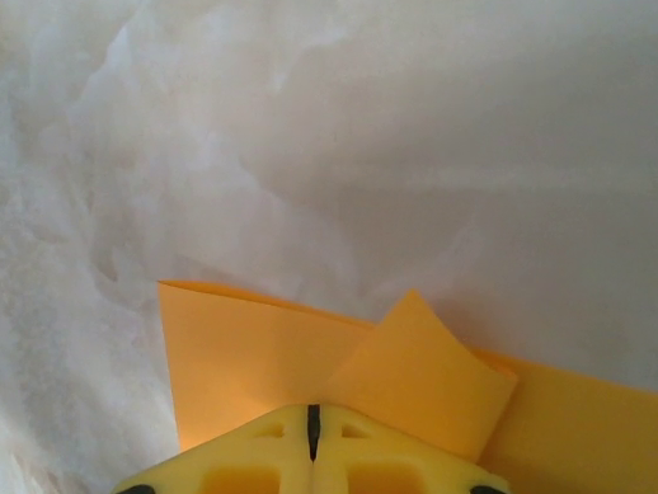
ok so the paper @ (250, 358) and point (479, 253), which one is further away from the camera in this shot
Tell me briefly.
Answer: Probably the paper @ (250, 358).
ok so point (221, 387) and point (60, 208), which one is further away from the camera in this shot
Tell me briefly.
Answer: Probably point (60, 208).
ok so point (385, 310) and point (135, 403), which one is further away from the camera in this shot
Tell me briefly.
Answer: Probably point (135, 403).
